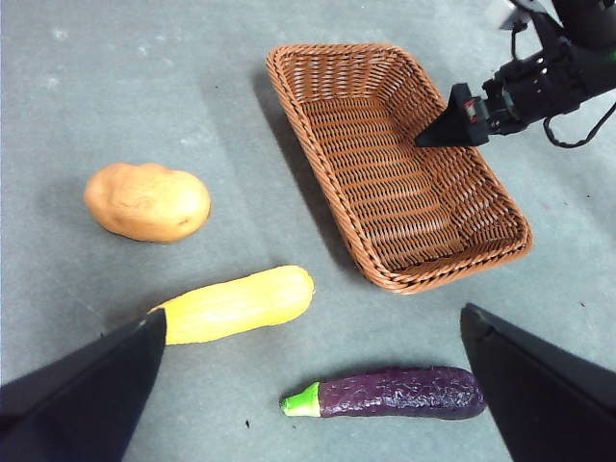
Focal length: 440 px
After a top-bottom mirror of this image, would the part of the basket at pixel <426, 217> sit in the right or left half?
right
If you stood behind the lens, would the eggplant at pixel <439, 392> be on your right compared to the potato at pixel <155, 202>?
yes
